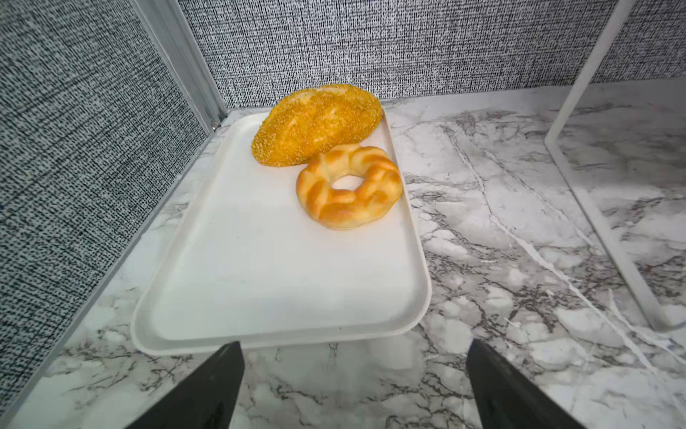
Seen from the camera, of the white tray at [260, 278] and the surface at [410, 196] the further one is the surface at [410, 196].
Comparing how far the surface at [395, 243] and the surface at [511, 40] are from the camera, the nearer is the surface at [395, 243].
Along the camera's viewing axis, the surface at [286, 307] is 17.6 cm out.
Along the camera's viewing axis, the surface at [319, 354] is 15.7 cm out.
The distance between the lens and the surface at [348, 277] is 18.6 cm.
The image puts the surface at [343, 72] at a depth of 39.8 cm.
